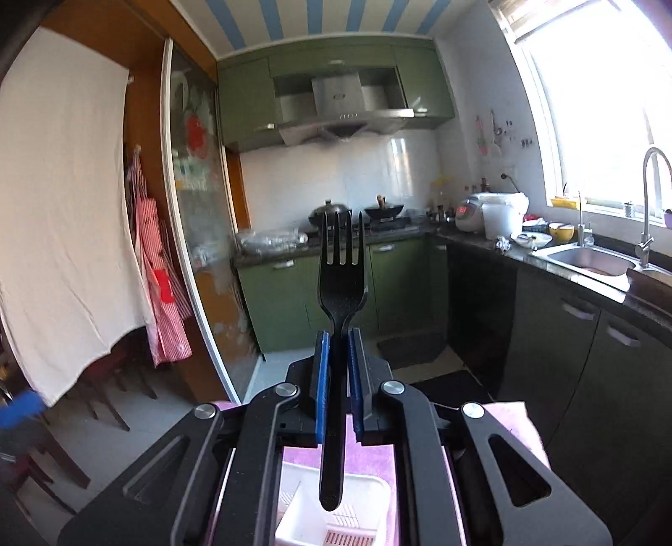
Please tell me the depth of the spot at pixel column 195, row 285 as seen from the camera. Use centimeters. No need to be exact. Approximately 108 centimeters.
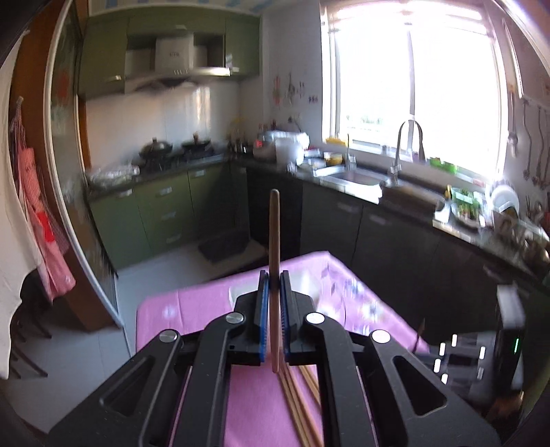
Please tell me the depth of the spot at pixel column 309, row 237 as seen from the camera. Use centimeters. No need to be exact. Approximately 132 centimeters.
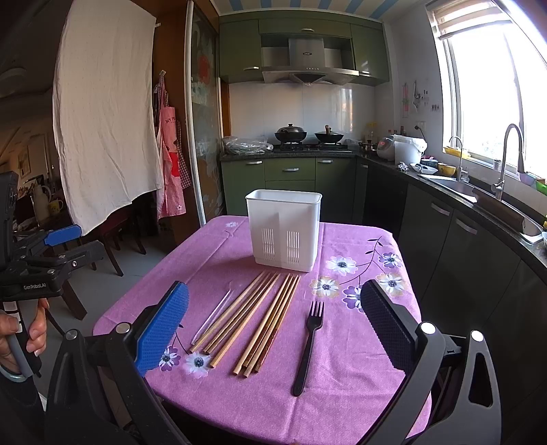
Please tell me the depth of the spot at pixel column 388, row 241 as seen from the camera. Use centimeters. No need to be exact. Approximately 53 centimeters.
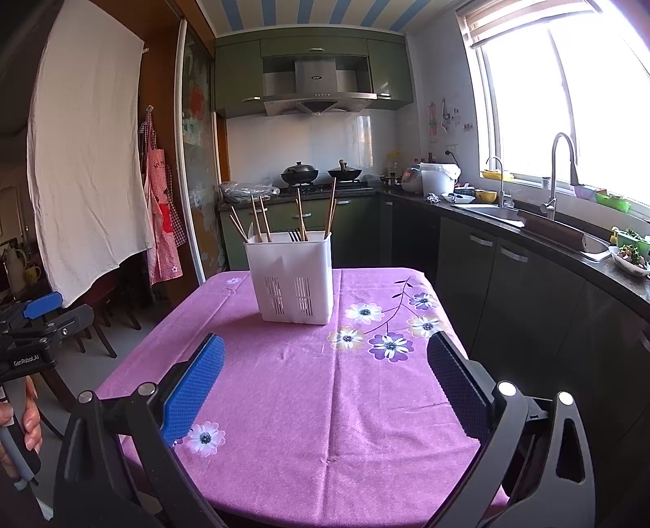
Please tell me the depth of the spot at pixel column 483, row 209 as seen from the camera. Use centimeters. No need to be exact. Approximately 107 centimeters.
